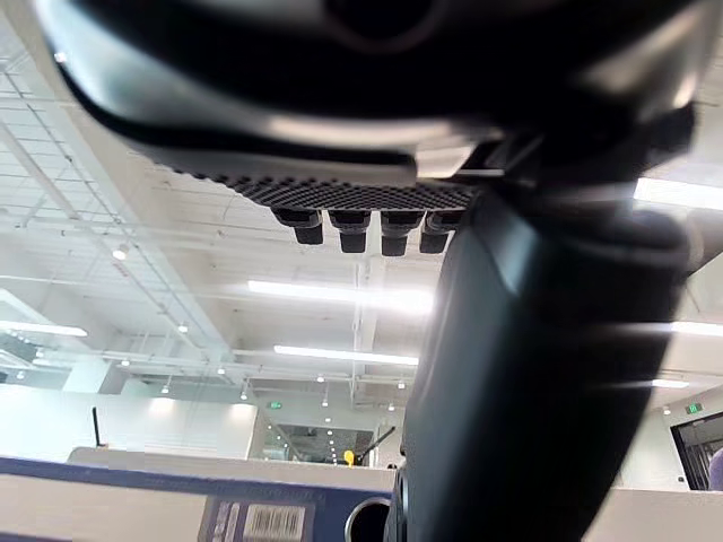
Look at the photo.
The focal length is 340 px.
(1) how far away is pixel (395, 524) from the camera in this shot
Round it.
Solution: 8 centimetres or so.
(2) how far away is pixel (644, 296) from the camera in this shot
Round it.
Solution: 4 centimetres or so.
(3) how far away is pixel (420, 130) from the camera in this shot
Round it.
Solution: 5 centimetres or so.
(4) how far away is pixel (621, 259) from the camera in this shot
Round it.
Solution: 4 centimetres or so.
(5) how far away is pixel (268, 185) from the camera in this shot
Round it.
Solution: 7 centimetres or so.
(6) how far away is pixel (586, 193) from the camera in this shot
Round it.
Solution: 5 centimetres or so.
